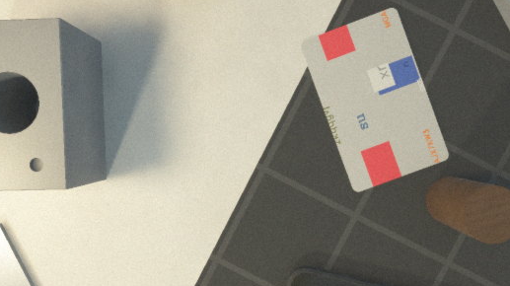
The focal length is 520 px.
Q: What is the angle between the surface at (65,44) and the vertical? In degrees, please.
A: 1 degree
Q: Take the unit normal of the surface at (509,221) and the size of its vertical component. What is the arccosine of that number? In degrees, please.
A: 0 degrees
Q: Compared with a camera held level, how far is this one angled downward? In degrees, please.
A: 89 degrees
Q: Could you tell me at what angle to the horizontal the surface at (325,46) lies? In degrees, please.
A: 0 degrees
